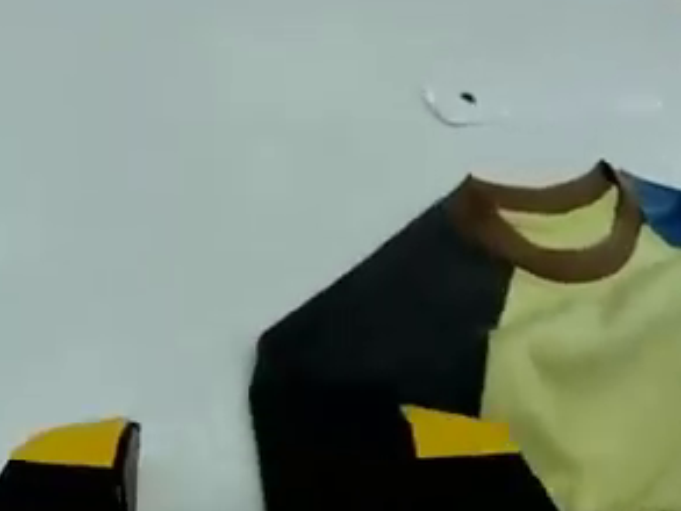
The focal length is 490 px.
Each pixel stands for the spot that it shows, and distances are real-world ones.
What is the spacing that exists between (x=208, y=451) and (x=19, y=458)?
76mm

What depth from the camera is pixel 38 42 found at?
0.24 meters

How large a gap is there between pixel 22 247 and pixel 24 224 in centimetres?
1.2

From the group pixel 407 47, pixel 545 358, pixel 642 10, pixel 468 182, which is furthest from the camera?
pixel 642 10

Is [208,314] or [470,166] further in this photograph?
[470,166]

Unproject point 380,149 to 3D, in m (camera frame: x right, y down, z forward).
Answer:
(0.021, -0.054, 0.249)

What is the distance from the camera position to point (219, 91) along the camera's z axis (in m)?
0.25

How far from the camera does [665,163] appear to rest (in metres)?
0.33

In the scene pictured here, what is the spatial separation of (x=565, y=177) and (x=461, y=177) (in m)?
0.08

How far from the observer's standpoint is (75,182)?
0.19 m

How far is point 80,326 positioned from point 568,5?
0.57 m

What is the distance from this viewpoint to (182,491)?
0.459 ft

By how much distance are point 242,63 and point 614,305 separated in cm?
24.0

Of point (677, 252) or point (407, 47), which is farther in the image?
point (407, 47)

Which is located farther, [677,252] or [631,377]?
[677,252]

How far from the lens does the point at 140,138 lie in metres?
0.22

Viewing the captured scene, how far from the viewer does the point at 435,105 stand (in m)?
0.28

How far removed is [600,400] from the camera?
18.9 centimetres

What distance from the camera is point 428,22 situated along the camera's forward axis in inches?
13.75

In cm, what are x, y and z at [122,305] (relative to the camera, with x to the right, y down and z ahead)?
(-8.0, 2.0, 16.9)

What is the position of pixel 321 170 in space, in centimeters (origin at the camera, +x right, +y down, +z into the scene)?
(-0.9, -4.0, 23.2)

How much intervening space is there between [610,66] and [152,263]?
44.1 cm

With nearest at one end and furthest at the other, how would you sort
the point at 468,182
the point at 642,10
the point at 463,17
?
the point at 468,182 → the point at 463,17 → the point at 642,10
